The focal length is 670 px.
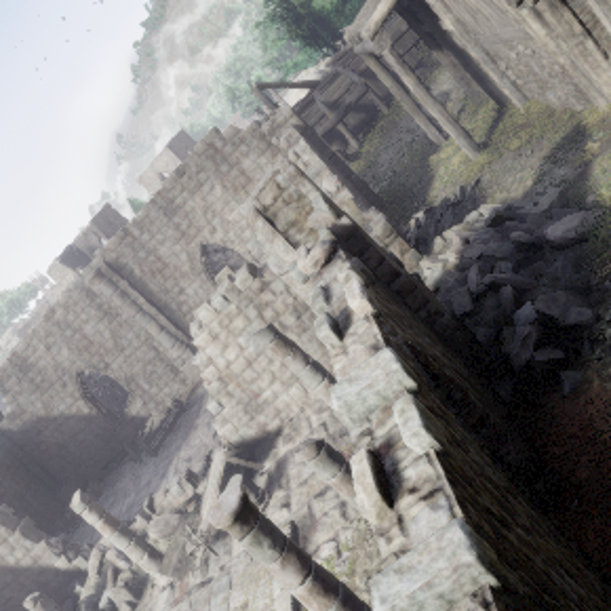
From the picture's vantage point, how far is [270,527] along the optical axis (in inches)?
354

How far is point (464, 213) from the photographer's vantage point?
2000 centimetres

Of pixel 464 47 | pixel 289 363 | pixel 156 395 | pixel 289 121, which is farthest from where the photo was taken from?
pixel 156 395

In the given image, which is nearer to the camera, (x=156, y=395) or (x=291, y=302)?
(x=291, y=302)

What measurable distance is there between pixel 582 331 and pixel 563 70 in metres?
7.76

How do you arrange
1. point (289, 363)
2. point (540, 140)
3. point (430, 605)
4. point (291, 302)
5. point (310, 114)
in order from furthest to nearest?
point (310, 114) > point (540, 140) > point (291, 302) > point (289, 363) > point (430, 605)

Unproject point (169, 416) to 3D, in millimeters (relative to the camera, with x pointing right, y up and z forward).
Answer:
(-5771, -4549, 27566)

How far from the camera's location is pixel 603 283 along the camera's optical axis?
12844mm

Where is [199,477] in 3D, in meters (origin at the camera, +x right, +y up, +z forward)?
(-3.41, -5.27, 20.75)

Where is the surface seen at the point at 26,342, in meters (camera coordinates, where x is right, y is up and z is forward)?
(-12.48, -1.62, 28.40)

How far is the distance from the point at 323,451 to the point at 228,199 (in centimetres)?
1626

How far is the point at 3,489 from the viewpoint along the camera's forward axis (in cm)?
2830

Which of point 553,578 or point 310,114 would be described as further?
point 310,114

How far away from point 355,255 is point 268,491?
26.6 feet

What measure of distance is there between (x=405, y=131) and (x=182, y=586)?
23369 mm

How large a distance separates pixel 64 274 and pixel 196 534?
43.6 m

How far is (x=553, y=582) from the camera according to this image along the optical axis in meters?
5.79

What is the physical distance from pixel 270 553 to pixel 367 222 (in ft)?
36.8

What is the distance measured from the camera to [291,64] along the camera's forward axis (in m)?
55.6

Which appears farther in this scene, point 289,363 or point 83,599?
point 83,599

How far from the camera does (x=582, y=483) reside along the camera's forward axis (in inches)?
399

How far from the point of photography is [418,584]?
445 cm

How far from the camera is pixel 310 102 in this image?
43.9 m
